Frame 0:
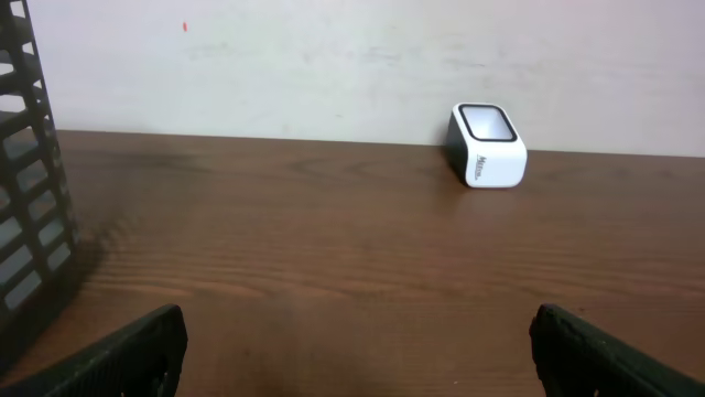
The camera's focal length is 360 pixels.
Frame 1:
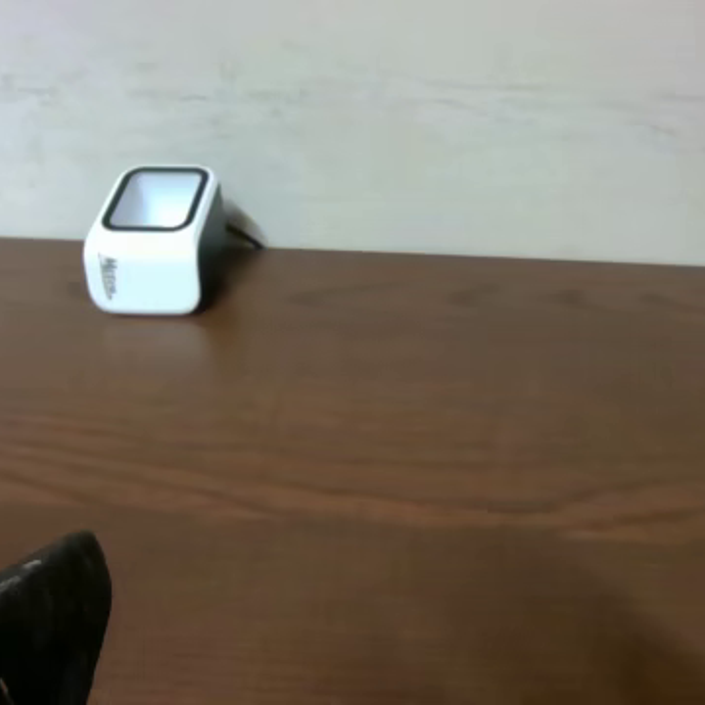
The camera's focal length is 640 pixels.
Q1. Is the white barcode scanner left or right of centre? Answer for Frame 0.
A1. right

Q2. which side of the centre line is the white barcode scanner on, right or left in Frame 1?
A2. left

